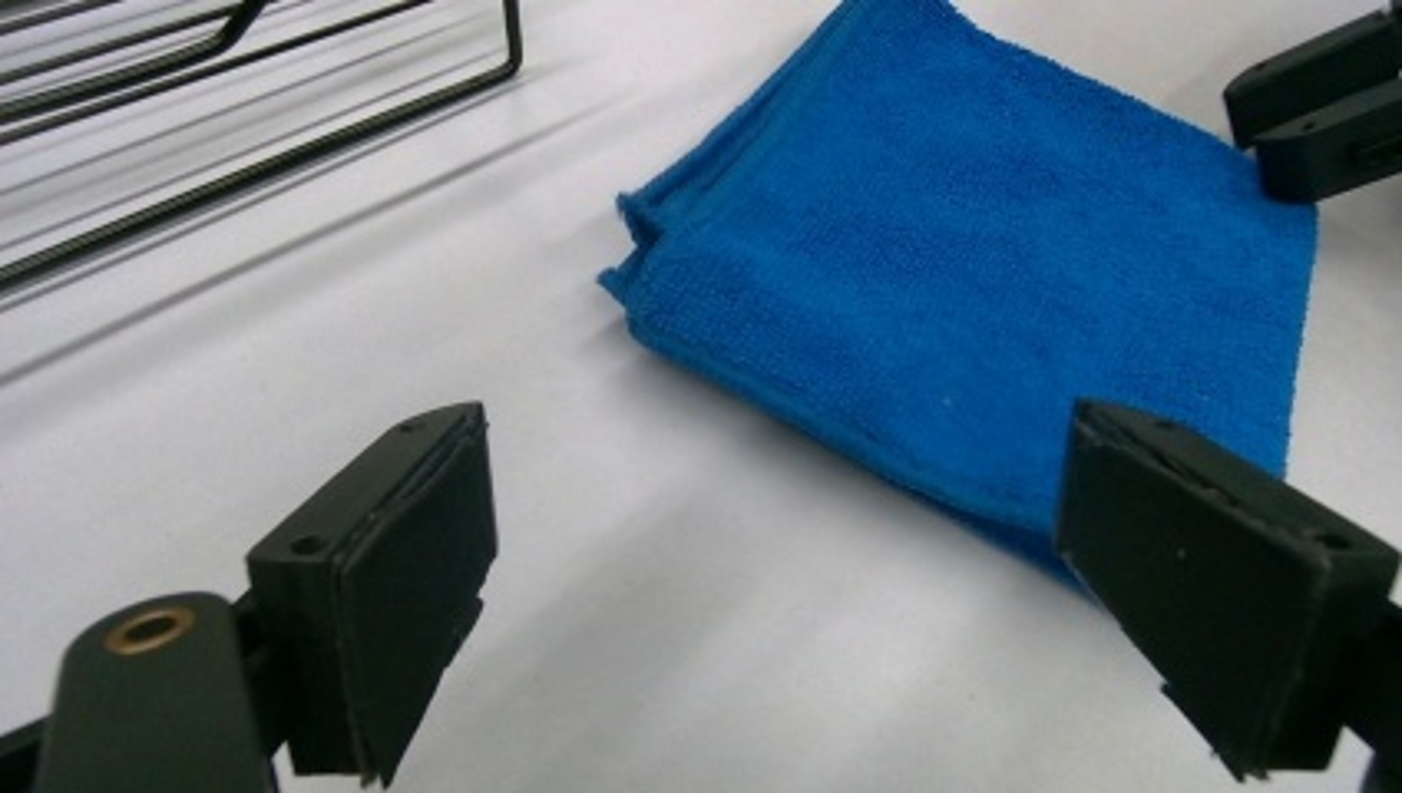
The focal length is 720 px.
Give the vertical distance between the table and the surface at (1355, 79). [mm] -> 32
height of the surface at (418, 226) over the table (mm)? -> 0
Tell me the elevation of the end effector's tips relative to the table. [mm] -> 44
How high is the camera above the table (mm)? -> 145
